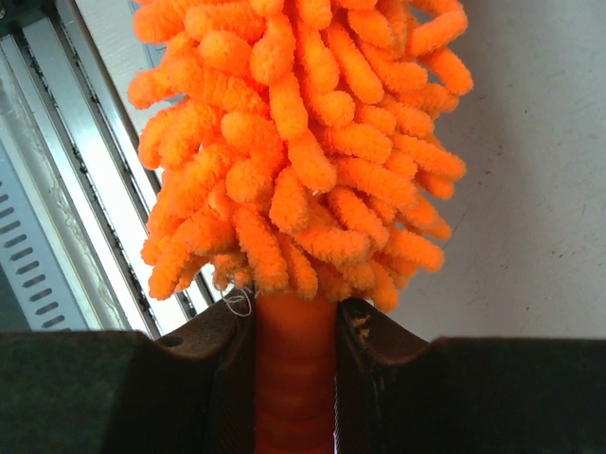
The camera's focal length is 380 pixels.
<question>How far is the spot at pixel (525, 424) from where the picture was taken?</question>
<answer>Its depth is about 3.0 centimeters.</answer>
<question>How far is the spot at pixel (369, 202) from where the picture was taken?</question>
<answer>Its depth is about 10.3 centimeters.</answer>
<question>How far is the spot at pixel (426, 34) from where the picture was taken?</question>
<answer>Its depth is about 9.9 centimeters.</answer>
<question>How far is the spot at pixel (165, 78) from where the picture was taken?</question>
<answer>Its depth is about 8.8 centimeters.</answer>
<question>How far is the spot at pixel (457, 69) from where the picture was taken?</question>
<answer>Its depth is about 10.5 centimeters.</answer>
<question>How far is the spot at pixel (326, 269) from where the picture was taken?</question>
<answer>Its depth is about 10.2 centimeters.</answer>
